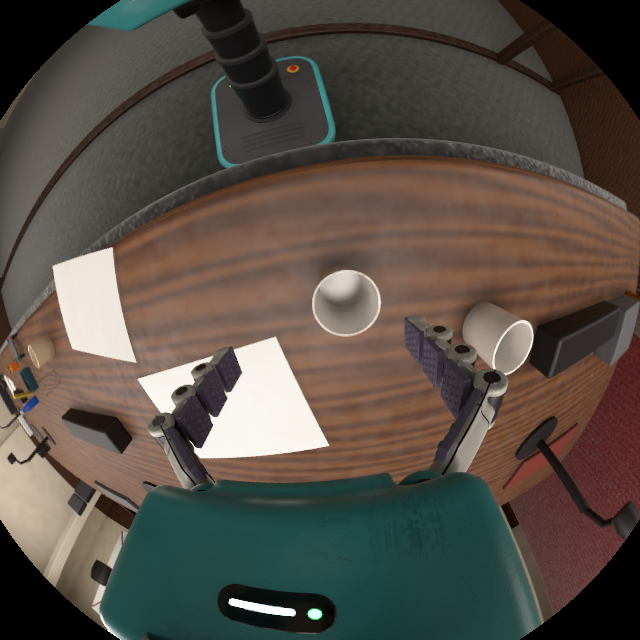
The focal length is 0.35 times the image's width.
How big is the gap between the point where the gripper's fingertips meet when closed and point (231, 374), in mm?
60

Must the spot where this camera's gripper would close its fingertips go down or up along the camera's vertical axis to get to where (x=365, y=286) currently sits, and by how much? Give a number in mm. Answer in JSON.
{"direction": "up", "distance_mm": 60}

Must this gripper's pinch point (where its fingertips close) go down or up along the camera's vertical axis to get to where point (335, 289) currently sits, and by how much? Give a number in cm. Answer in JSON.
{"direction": "up", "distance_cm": 5.9}

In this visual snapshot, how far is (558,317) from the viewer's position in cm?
32.2

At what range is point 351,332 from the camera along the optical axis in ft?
0.792

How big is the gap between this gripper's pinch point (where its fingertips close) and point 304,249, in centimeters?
18.5

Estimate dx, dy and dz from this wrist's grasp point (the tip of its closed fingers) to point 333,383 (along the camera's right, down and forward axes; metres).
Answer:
(0.024, 0.088, 0.222)

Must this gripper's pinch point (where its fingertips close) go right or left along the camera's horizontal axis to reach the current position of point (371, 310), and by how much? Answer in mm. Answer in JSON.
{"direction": "right", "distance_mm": 58}

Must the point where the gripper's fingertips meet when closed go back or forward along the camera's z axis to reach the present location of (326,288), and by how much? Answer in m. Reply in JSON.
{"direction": "forward", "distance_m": 0.155}

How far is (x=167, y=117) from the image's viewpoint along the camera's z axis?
2.365 ft

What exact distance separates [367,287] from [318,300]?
61mm

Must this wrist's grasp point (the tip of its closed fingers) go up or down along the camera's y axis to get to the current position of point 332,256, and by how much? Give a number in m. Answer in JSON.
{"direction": "up", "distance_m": 0.104}

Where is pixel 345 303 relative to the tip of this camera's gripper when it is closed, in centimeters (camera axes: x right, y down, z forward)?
(3.6, -4.1, 16.3)

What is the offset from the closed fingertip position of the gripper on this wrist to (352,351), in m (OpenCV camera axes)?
(0.052, 0.031, 0.200)

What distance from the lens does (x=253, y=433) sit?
418mm

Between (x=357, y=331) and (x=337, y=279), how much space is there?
9.1 cm

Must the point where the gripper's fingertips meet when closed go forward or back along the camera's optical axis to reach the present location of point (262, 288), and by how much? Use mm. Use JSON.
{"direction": "forward", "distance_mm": 165}

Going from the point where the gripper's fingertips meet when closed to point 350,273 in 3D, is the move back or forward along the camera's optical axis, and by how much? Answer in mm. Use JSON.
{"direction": "forward", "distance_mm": 148}

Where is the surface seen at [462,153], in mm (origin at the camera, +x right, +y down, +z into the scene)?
(272, -318, 290)

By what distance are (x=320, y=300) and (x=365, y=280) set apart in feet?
0.204
